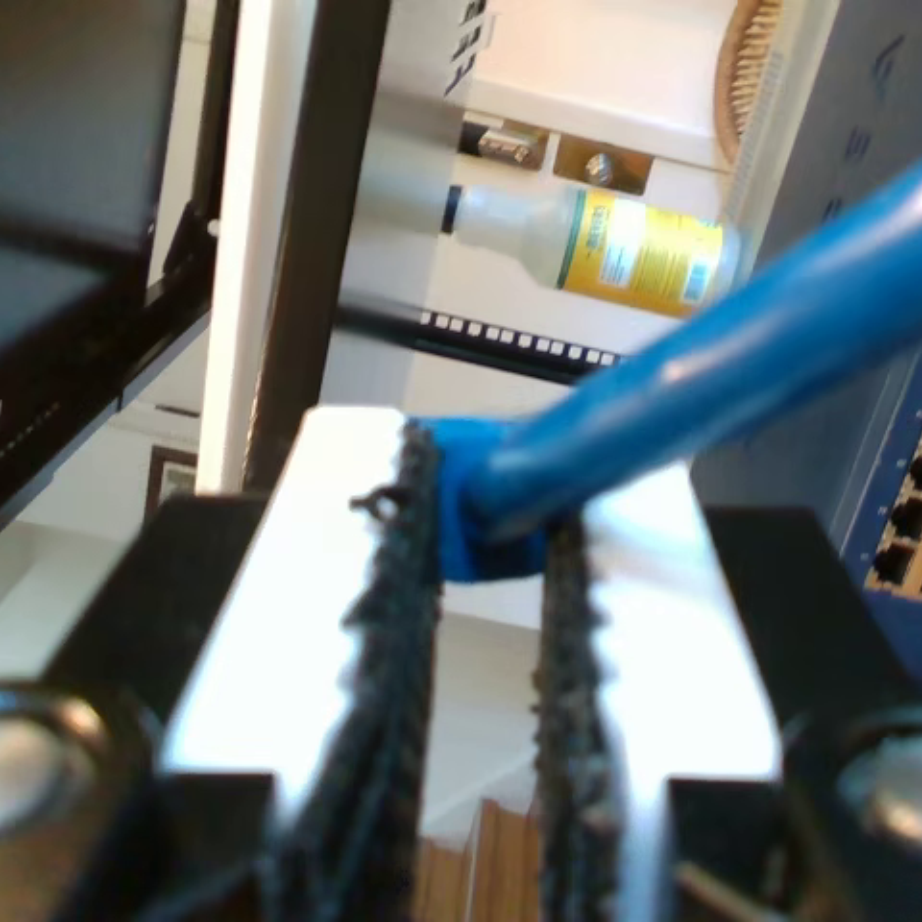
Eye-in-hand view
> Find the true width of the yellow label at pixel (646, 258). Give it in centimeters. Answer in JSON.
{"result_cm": 6.4}
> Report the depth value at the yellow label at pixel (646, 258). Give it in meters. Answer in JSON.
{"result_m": 0.755}
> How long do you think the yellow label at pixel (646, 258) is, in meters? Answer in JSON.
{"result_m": 0.096}
